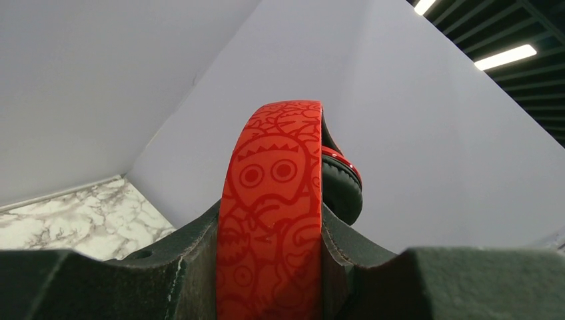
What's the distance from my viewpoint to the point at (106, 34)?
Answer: 0.503 m
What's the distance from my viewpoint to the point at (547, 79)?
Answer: 2.383 m
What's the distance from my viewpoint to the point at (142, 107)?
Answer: 0.758 m
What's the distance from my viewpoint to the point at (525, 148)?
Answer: 0.710 m
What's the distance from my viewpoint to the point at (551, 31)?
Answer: 1.936 m
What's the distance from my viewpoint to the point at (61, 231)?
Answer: 0.659 m
